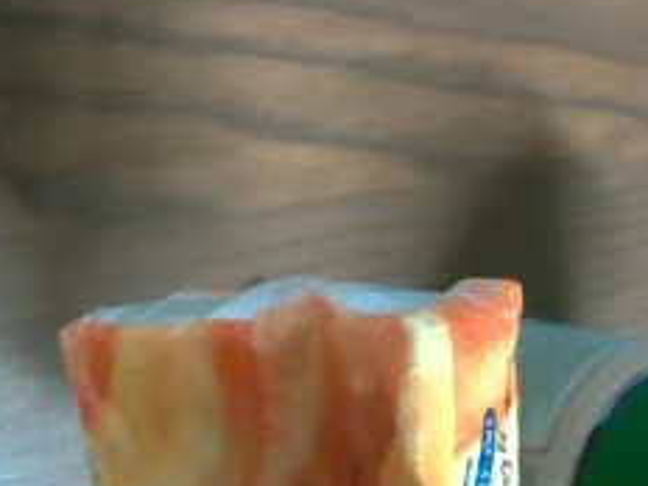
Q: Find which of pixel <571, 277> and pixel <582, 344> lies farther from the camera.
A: Pixel <571, 277>.
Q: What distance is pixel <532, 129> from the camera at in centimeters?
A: 24.2 centimetres.
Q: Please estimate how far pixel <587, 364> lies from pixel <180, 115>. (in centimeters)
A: 10.0 centimetres.
